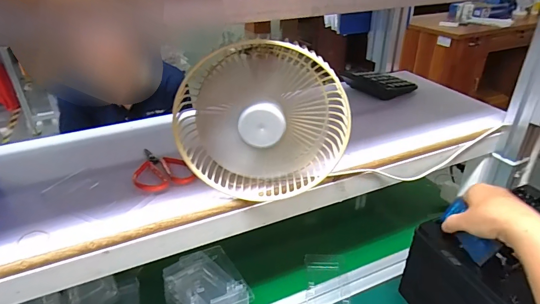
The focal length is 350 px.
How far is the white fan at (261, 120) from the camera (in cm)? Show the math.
Edges: (172, 120), (351, 120)
Real size ≈ 21.7 cm
Size in pixels = 351 - 172 = 179 px
Distance = focal length * real size / size in pixels = 350 * 21.7 / 179 = 42.4 cm
